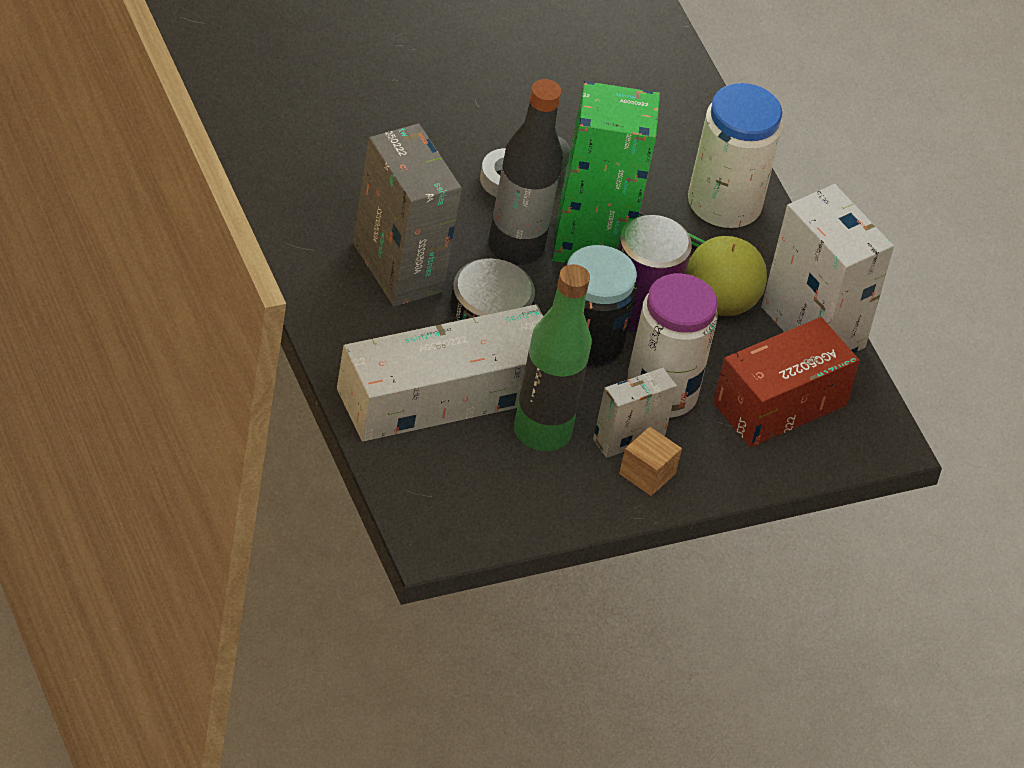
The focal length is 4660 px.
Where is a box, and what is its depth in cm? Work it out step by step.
Pixel: (634, 410)
Opposite edges: (596, 426), (673, 397)
Size in the image = √((673 − 596)² + (426 − 397)²) = 82 px
Real size ≈ 8.4 cm
Distance = focal length × real size ÷ size in the image = 4660 × 8.4 ÷ 82 = 477.4 cm
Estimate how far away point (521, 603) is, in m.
5.421
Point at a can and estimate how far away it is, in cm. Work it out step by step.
Pixel: (490, 289)
Opposite edges: (452, 293), (529, 277)
Size in the image = √((529 − 452)² + (293 − 277)²) = 79 px
Real size ≈ 8.5 cm
Distance = focal length × real size ÷ size in the image = 4660 × 8.5 ÷ 79 = 501.4 cm
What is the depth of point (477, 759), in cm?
526.3
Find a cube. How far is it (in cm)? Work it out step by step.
Pixel: (650, 461)
Opposite edges: (634, 484), (666, 438)
Size in the image = √((666 − 634)² + (484 − 438)²) = 56 px
Real size ≈ 5.7 cm
Distance = focal length × real size ÷ size in the image = 4660 × 5.7 ÷ 56 = 474.3 cm
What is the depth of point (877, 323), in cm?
579.2
